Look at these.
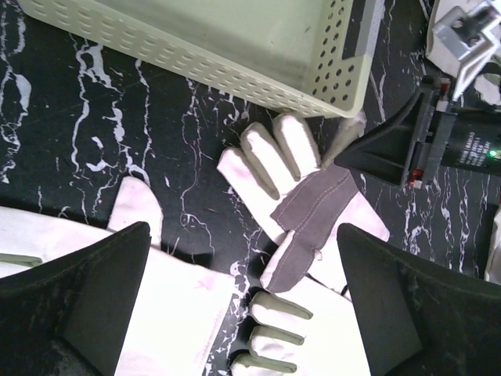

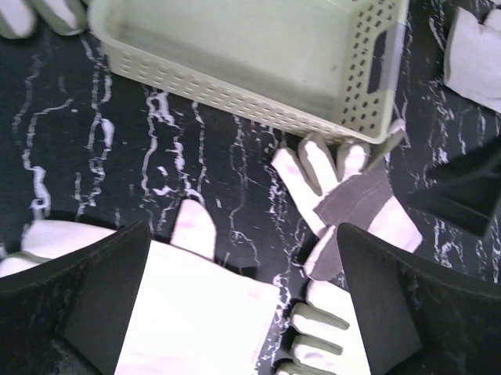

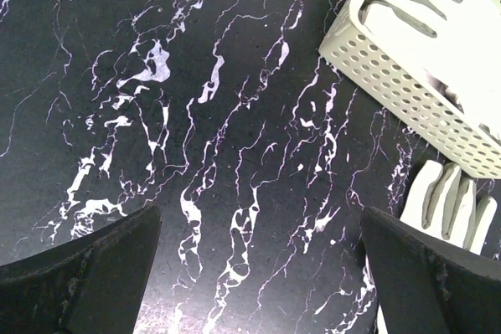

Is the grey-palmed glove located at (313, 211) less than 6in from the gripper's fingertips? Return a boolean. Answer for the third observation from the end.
False

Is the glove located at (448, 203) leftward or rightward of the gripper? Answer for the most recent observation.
right

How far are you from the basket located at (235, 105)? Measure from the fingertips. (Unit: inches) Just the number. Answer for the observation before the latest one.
7.6

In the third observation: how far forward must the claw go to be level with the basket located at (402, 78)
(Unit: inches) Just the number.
7.6

